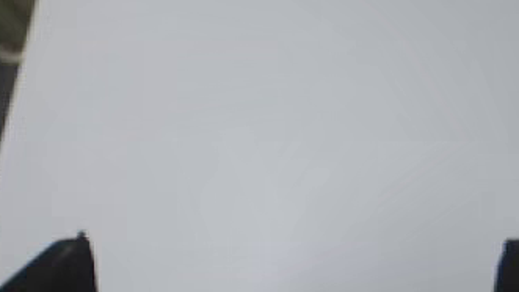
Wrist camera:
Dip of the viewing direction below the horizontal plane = 74 deg
